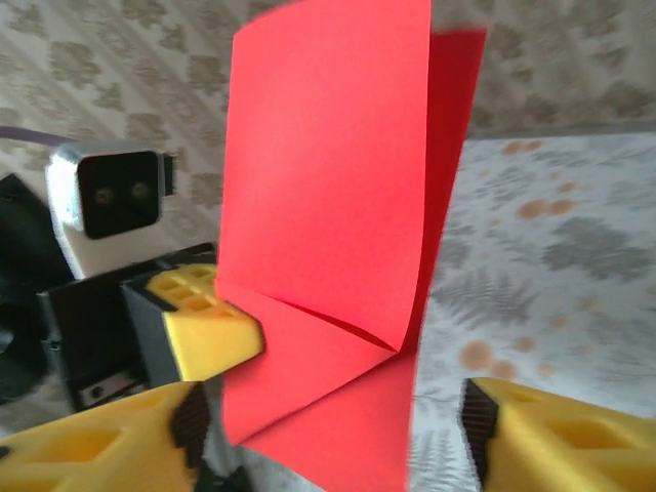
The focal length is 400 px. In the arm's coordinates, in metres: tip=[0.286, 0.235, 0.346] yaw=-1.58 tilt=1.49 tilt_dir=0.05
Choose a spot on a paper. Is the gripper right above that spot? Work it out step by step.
Paper: at (352, 99)
Going straight down, the gripper lands: below the picture
Offset right in the picture ≈ 0.038 m
Offset up in the picture ≈ 0.065 m
Picture right, in the arm's axes = (cos(yaw), sin(yaw)) = (cos(-1.58), sin(-1.58)) = (-0.009, -1.000)
Picture up, in the arm's axes = (-sin(yaw), cos(yaw)) = (1.000, -0.009)
Move = offset right * picture right + offset up * picture up = 0.038 * (-0.009, -1.000) + 0.065 * (1.000, -0.009) = (0.065, -0.039) m
Goal = tip + move = (0.286, 0.235) + (0.065, -0.039) = (0.351, 0.196) m
Length of the move = sqrt(0.065^2 + (-0.039)^2) = 0.076 m
Lined up (within 0.02 m)? 0.076 >= 0.02, so no
